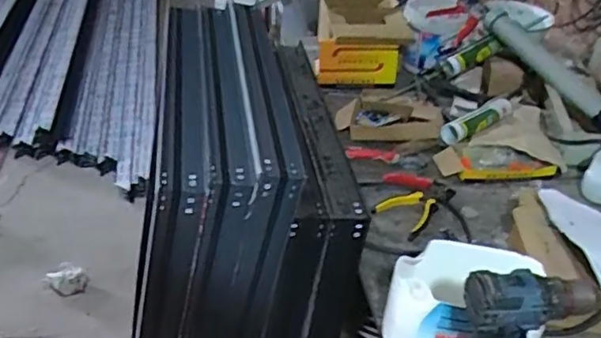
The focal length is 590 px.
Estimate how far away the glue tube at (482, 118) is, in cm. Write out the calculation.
Opposite edges: (440, 140), (512, 101)
Physical span parallel to the image plane ≈ 18.9 cm
Span in the image = √((512 - 440)² + (140 - 101)²) = 82 px
Distance from the camera = focal length × physical span / span in the image = 590 × 18.9 / 82 = 136.0 cm
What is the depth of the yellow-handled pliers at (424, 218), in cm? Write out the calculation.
Opposite edges: (454, 190), (408, 240)
Physical span parallel to the image plane ≈ 13.0 cm
Span in the image = √((454 - 408)² + (240 - 190)²) = 68 px
Distance from the camera = focal length × physical span / span in the image = 590 × 13.0 / 68 = 112.8 cm
